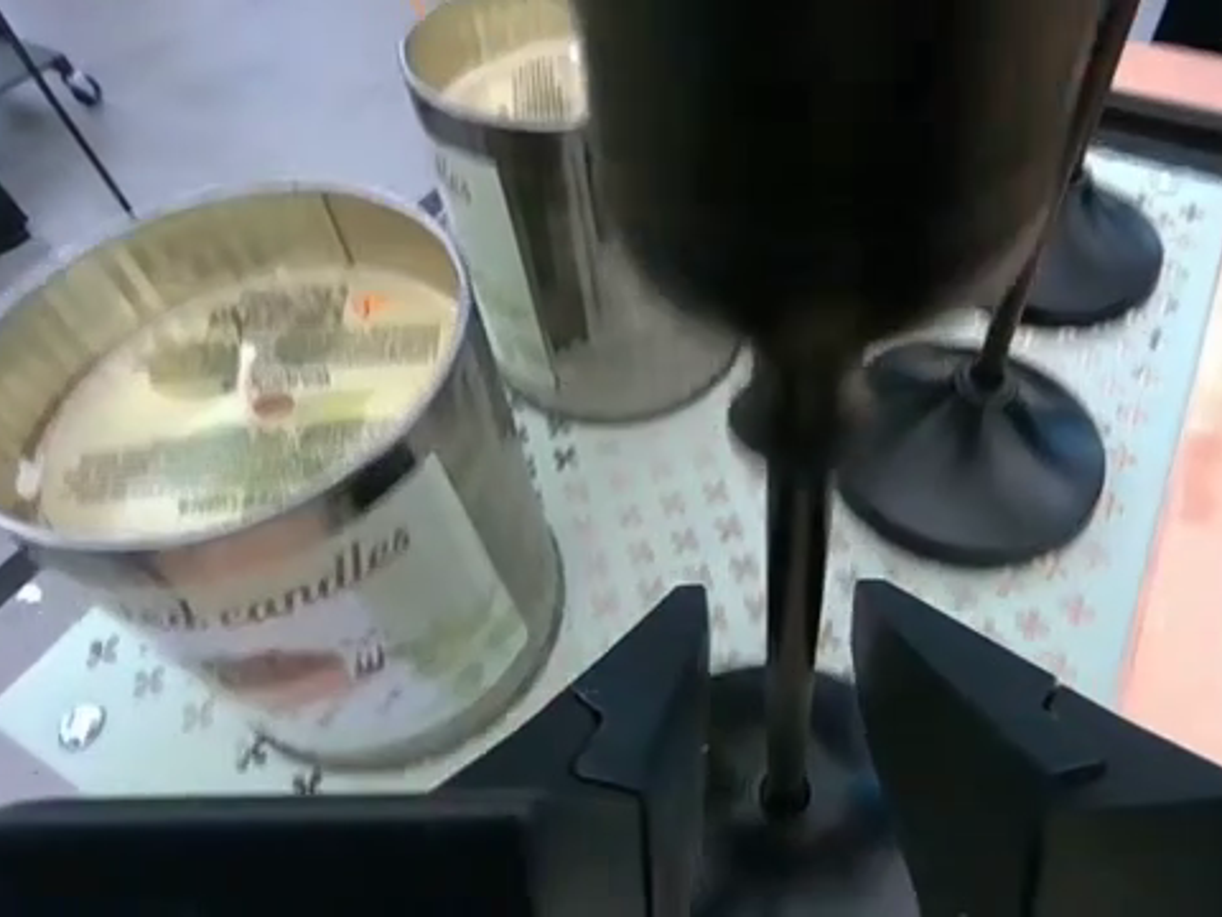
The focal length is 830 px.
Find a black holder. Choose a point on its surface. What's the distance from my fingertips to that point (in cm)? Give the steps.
Where the fingertips would meet: pixel (773, 612), depth ≈ 11.0 cm
Black holder: pixel (1101, 268), depth ≈ 21.1 cm
Forward = object depth - fingertip depth = 21.1 - 11.0 = 10.1 cm
Right of the fingertips ≈ 9.4 cm
Down from the fingertips ≈ -7.0 cm
Distance = sqrt(forward^2 + right^2 + down^2) = sqrt(10.1^2 + 9.4^2 + (-7.0)^2) = 15.5 cm
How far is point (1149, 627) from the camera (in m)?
0.308
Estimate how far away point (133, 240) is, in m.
0.118
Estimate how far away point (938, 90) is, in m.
0.053
